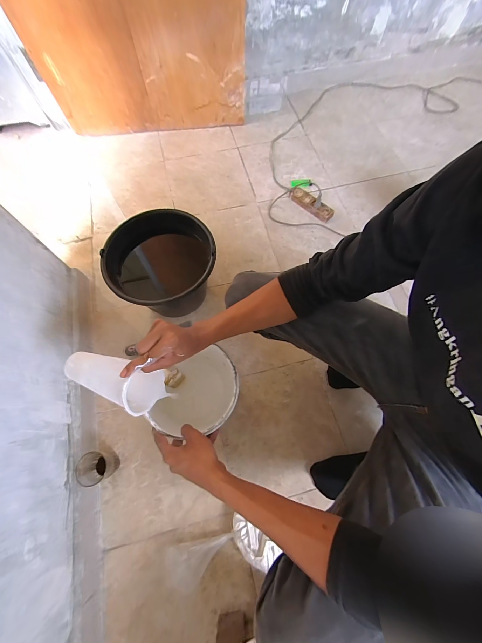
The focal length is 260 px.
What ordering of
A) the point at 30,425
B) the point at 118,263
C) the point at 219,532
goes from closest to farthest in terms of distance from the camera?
1. the point at 30,425
2. the point at 219,532
3. the point at 118,263

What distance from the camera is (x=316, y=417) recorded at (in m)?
0.681

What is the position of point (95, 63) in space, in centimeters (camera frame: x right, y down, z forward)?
(-47.8, -84.7, 86.0)

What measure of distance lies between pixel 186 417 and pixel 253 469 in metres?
0.213

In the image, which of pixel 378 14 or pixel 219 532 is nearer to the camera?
pixel 219 532

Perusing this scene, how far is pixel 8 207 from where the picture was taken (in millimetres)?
1033

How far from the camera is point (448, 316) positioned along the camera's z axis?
0.283 meters

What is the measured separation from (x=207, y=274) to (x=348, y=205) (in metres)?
0.619

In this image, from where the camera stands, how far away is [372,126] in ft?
3.499

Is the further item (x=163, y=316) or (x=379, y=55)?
(x=379, y=55)

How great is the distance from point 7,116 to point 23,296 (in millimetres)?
1085

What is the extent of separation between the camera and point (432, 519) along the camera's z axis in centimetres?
29.6

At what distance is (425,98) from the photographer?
108.6 centimetres

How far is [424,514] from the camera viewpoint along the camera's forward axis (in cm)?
30.3

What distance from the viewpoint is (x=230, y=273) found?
83.9 centimetres

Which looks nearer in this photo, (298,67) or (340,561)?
(340,561)

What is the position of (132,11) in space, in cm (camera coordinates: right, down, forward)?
(-32.3, -92.0, 77.7)

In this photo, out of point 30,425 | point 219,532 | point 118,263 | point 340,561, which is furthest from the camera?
point 118,263

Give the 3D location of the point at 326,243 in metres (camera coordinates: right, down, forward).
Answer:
(0.283, -0.257, 0.862)

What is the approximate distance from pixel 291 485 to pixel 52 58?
142.7 cm

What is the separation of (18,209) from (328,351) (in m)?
1.295

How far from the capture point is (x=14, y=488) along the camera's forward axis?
0.428 meters

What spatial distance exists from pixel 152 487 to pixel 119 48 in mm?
1307
